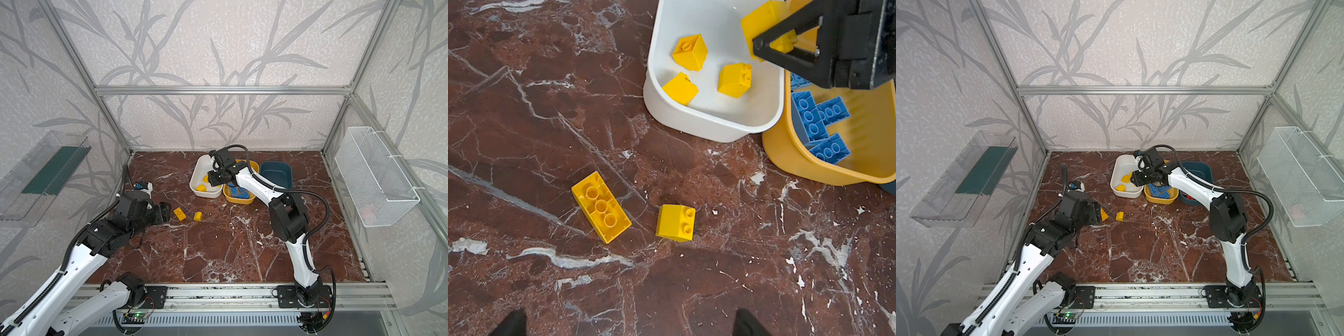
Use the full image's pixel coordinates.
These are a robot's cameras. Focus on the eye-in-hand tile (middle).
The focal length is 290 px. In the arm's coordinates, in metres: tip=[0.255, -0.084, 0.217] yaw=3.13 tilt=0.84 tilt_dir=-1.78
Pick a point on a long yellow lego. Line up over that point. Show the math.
Long yellow lego: pixel (602, 207)
Where the gripper would land: (579, 296)
Error right in the image ≈ 0.018 m
Error up in the image ≈ 0.079 m
Image right, in the arm's axes = (cos(yaw), sin(yaw)) = (cos(3.13), sin(3.13)) = (-1.000, 0.012)
Image up, in the arm's axes = (-sin(yaw), cos(yaw)) = (-0.012, -1.000)
Move = error right × image right + error up × image up = 0.018 × (-1.000, 0.012) + 0.079 × (-0.012, -1.000) = (-0.019, -0.079) m
New position = tip + move = (0.255, -0.084) + (-0.019, -0.079) = (0.236, -0.163) m
Distance to move = √((-0.019)² + (-0.079)²) = 0.081 m
Lined up before moving (within 0.02 m)? 0.081 ≥ 0.02, so no
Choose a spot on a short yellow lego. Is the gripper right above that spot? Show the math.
Short yellow lego: pixel (674, 222)
Where the gripper would land: (579, 296)
Error right in the image ≈ 0.094 m
Error up in the image ≈ 0.067 m
Image right, in the arm's axes = (cos(yaw), sin(yaw)) = (cos(3.13), sin(3.13)) = (-1.000, 0.012)
Image up, in the arm's axes = (-sin(yaw), cos(yaw)) = (-0.012, -1.000)
Move = error right × image right + error up × image up = 0.094 × (-1.000, 0.012) + 0.067 × (-0.012, -1.000) = (-0.095, -0.066) m
New position = tip + move = (0.255, -0.084) + (-0.095, -0.066) = (0.160, -0.150) m
Distance to move = √((-0.095)² + (-0.066)²) = 0.116 m
Lined up (within 0.02 m)? 0.116 ≥ 0.02, so no
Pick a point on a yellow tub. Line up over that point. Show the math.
Yellow tub: pixel (843, 170)
Where the gripper would land: (579, 296)
Error right in the image ≈ 0.280 m
Error up in the image ≈ 0.118 m
Image right, in the arm's axes = (cos(yaw), sin(yaw)) = (cos(3.13), sin(3.13)) = (-1.000, 0.012)
Image up, in the arm's axes = (-sin(yaw), cos(yaw)) = (-0.012, -1.000)
Move = error right × image right + error up × image up = 0.280 × (-1.000, 0.012) + 0.118 × (-0.012, -1.000) = (-0.281, -0.115) m
New position = tip + move = (0.255, -0.084) + (-0.281, -0.115) = (-0.026, -0.199) m
Distance to move = √((-0.281)² + (-0.115)²) = 0.304 m
Lined up before moving (within 0.02 m)? 0.304 ≥ 0.02, so no
